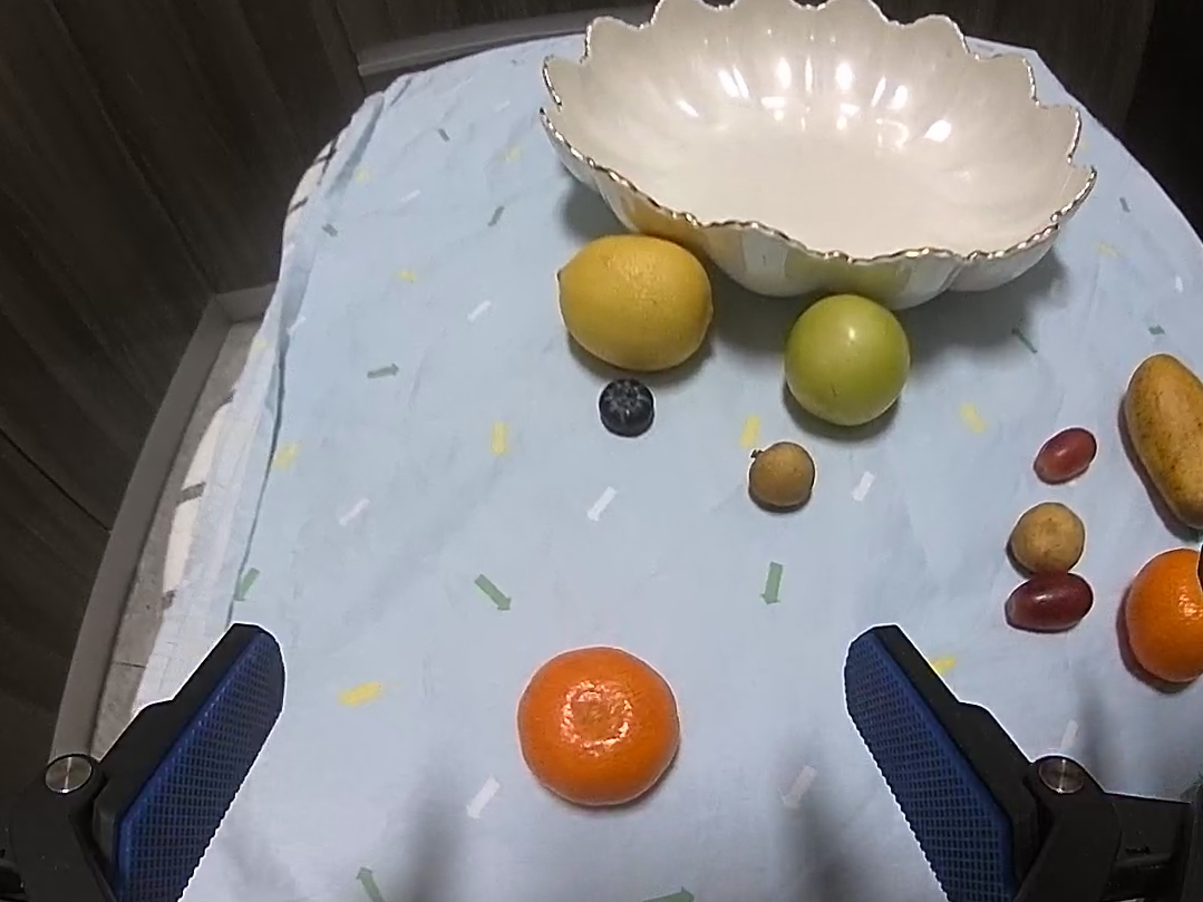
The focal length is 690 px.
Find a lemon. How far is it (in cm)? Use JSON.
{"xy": [634, 301], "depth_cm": 24.6}
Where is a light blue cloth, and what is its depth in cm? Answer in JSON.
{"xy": [459, 524], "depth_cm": 24.8}
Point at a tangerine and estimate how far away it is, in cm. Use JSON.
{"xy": [599, 724], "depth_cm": 16.9}
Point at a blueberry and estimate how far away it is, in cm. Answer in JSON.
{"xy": [626, 407], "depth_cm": 25.8}
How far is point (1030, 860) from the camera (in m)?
0.051
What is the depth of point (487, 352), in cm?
29.6
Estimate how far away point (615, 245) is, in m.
0.254
